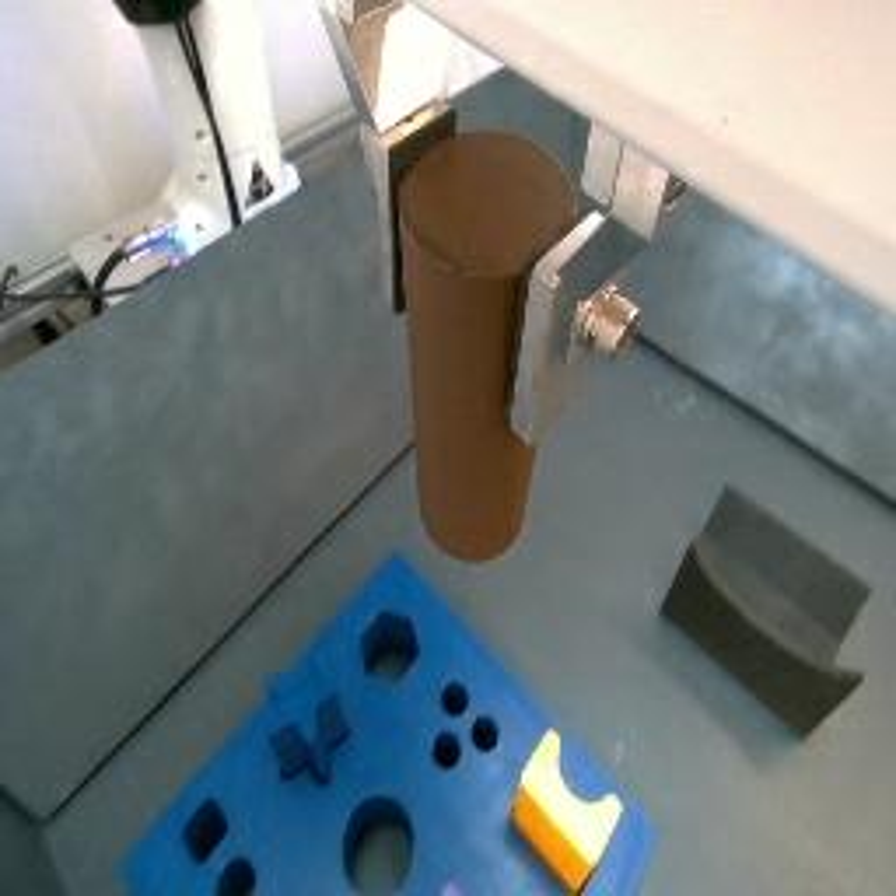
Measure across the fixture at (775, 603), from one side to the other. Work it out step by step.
Actual size ≈ 11.2 cm
Edges: (721, 664), (820, 555)
Apparent size = √((820 - 721)² + (664 - 555)²) = 147 px
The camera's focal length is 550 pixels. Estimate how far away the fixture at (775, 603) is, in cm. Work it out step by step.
Depth = focal length · actual size / apparent size = 550 · 11.2 / 147 = 41.9 cm
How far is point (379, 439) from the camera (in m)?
0.528
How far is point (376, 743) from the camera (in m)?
0.355
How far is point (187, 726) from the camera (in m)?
0.410
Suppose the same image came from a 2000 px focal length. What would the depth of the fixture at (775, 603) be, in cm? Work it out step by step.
Depth = focal length · actual size / apparent size = 2000 · 11.2 / 147 = 152.4 cm
